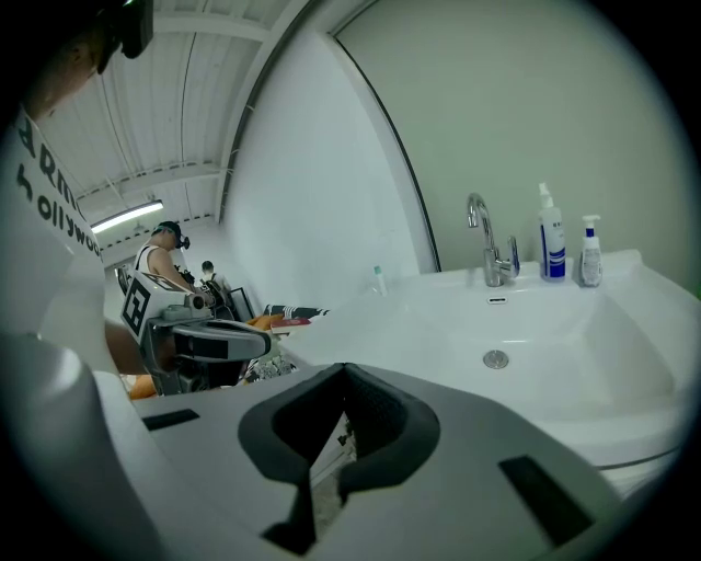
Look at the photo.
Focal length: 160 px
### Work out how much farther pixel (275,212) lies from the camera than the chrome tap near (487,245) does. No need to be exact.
0.89 m.

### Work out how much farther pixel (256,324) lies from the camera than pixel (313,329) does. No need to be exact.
1.24 m.

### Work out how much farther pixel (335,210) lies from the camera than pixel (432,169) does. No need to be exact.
0.23 m.

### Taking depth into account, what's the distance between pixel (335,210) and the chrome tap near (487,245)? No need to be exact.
0.69 m.

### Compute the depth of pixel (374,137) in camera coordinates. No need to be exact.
0.54 m.

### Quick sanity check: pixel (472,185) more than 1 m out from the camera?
No.

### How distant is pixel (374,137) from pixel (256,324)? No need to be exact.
1.99 m.

